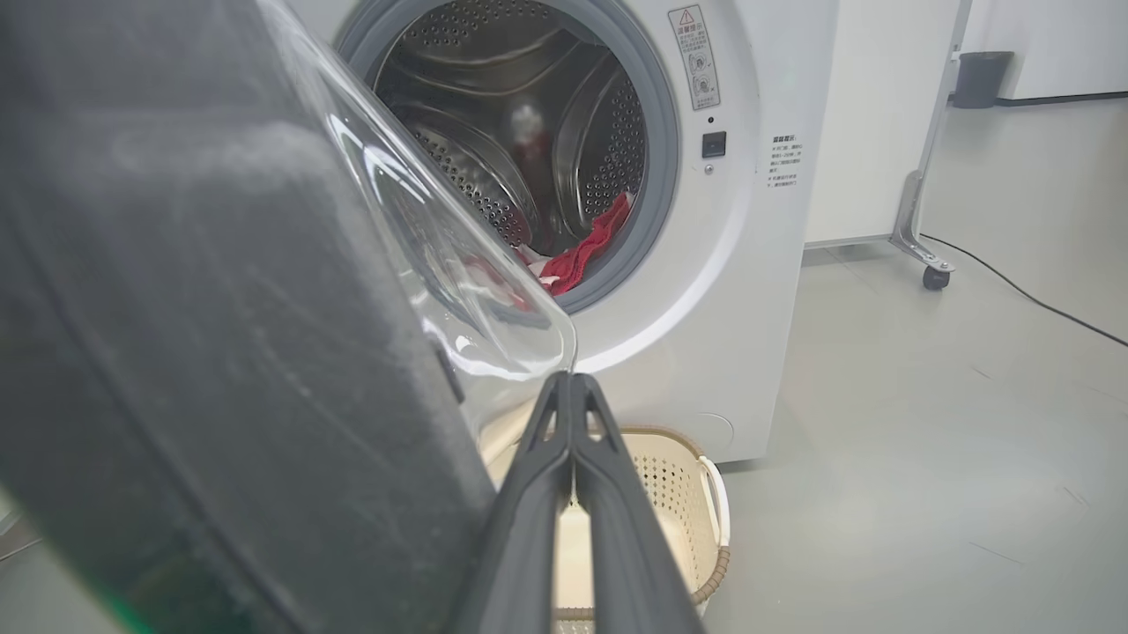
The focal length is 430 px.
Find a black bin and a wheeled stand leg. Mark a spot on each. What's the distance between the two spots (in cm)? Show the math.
Black bin: pixel (981, 64), depth ≈ 227.3 cm
Wheeled stand leg: pixel (902, 239), depth ≈ 107.3 cm
Offset across the image ≈ 198.5 cm
Depth offset = 227.3 - 107.3 = 120.0 cm
Distance = sqrt(offset across the image^2 + depth offset^2) = sqrt(198.5^2 + 120.0^2) = 232.0 cm
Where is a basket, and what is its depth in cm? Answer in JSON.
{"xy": [679, 474], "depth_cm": 54.3}
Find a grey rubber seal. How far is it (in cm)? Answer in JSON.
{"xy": [385, 20], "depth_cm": 33.6}
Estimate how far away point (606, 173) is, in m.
0.708
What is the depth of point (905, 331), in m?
0.873
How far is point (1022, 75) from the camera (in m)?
2.241
